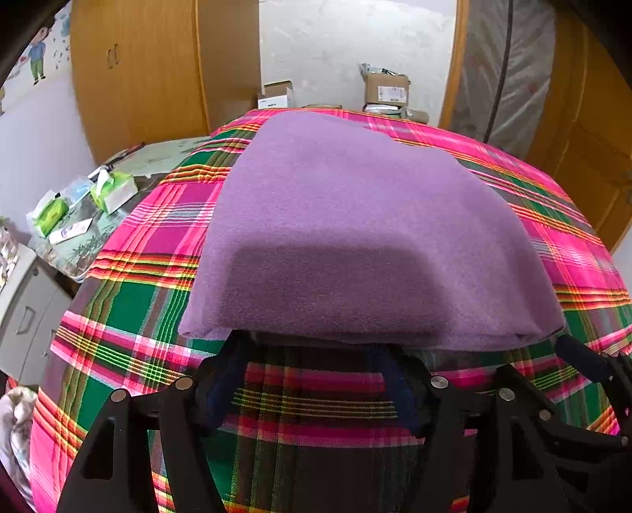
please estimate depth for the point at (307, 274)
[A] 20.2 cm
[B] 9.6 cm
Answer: [B]
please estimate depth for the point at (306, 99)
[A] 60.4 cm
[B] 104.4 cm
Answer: [B]
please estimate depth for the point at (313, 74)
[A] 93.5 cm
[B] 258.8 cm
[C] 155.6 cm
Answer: [A]
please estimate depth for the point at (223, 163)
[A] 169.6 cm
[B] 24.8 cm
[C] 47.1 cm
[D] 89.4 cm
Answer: [B]
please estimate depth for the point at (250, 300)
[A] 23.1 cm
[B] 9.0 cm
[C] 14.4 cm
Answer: [B]
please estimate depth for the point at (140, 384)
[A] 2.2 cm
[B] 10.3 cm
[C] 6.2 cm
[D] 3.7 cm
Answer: [B]
